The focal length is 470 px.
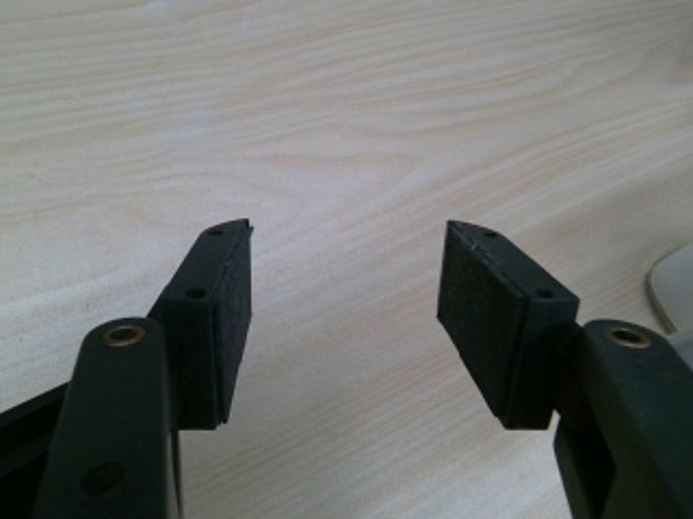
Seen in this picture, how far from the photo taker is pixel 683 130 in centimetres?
27.7

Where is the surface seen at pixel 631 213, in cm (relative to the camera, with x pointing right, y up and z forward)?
(13.5, 2.2, 23.2)

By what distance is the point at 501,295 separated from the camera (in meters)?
0.086

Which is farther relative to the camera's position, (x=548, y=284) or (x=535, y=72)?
(x=535, y=72)

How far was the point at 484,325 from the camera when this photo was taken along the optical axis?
0.093 meters

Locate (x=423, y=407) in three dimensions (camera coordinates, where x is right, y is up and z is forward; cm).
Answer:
(2.5, -4.9, 15.8)

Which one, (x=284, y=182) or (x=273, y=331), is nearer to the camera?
(x=273, y=331)

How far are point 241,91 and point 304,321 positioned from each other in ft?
0.346

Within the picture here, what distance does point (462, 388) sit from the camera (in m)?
0.165

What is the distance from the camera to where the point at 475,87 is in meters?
0.244

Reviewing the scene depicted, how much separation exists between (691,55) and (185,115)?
329mm

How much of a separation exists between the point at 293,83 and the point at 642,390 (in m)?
0.185

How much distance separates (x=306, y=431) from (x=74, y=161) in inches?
4.89

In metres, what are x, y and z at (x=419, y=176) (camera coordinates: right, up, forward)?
(0.031, 0.036, 0.205)

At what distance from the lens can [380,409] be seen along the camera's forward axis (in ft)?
0.503

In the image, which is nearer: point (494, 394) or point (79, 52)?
point (494, 394)

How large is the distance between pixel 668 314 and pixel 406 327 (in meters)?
0.114

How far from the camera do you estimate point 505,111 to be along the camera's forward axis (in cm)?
24.1

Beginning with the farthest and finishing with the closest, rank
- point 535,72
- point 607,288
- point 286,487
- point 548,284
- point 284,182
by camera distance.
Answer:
point 535,72 > point 607,288 > point 284,182 > point 286,487 > point 548,284

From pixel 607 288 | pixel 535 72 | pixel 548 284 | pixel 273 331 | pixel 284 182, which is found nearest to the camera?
pixel 548 284

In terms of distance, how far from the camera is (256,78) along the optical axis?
205mm

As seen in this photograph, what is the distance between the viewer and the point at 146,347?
0.228ft

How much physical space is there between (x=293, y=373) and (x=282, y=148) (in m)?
0.092
